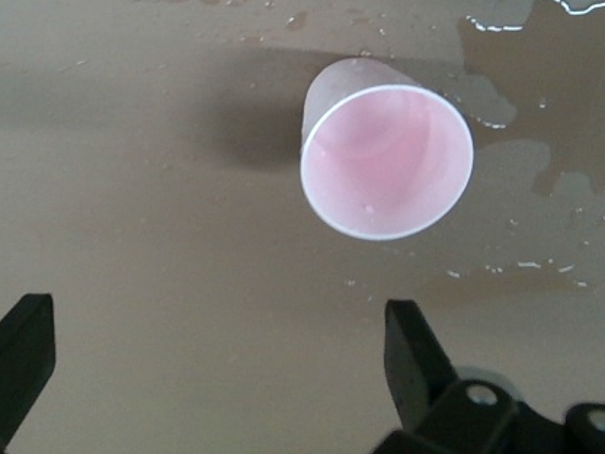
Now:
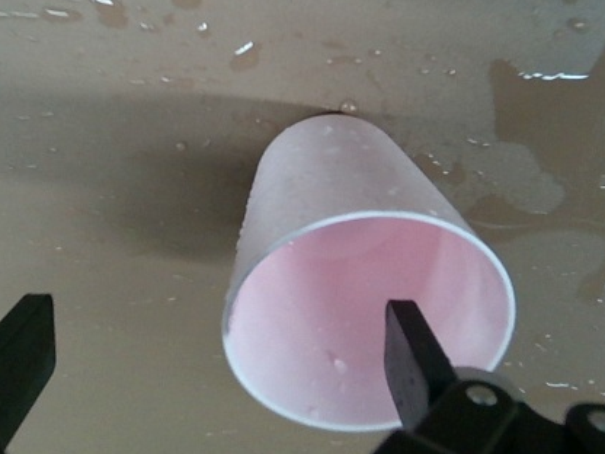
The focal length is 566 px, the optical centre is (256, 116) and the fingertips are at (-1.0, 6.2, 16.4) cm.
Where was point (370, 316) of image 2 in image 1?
[387, 186]
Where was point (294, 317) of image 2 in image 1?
[337, 185]
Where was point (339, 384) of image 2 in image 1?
[369, 218]
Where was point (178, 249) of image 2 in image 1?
[249, 162]
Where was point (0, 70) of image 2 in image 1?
[133, 36]
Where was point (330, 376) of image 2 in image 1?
[363, 214]
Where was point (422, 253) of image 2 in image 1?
[419, 144]
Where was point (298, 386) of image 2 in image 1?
[344, 215]
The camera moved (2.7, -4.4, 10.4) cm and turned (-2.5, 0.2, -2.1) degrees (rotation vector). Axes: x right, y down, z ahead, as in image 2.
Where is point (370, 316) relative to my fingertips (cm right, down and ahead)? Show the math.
Same point in image 1: (387, 186)
Lens distortion: small
Without the rotation = (387, 186) rotated by (2.5, -0.2, 2.1) degrees = (382, 166)
Shift in y = 166 - 316 = -150 px
Pixels from centre = 166 - 116 = 50 px
Depth = (focal length * move down - pixels from centre * move ahead) / shift = (566 * (-4.4) - 50 * 10.4) / (-150) = (-2490.4 - 520) / (-150) = -3010.4 / (-150) = 20.1 cm
Right of the camera = (x - centre x) * depth / focal length = (370 - 256) * 20.1 / 566 = 4.0 cm
Down from the camera = (y - centre y) * depth / focal length = (316 - 116) * 20.1 / 566 = 7.1 cm
Offset = (right, down, depth) - fingertips = (4.0, 7.1, 20.1) - (-1.0, 6.2, 16.4) = (5.0, 0.9, 3.7) cm
Between the fingers? no
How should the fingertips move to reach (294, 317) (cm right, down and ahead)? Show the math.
Same point in image 1: (337, 185)
Lens distortion: small
Without the rotation = (337, 185) rotated by (2.5, -0.2, 2.1) degrees = (333, 163)
Shift in y = 163 - 317 = -154 px
Pixels from centre = 163 - 116 = 47 px
Depth = (focal length * move down - pixels from centre * move ahead) / shift = (566 * (-4.4) - 47 * 10.4) / (-154) = (-2490.4 - 488.8) / (-154) = -2979.2 / (-154) = 19.3 cm
Right of the camera = (x - centre x) * depth / focal length = (294 - 256) * 19.3 / 566 = 1.3 cm
Down from the camera = (y - centre y) * depth / focal length = (317 - 116) * 19.3 / 566 = 6.9 cm
Offset = (right, down, depth) - fingertips = (1.3, 6.9, 19.3) - (-1.0, 6.2, 16.4) = (2.3, 0.7, 2.9) cm
Between the fingers? no
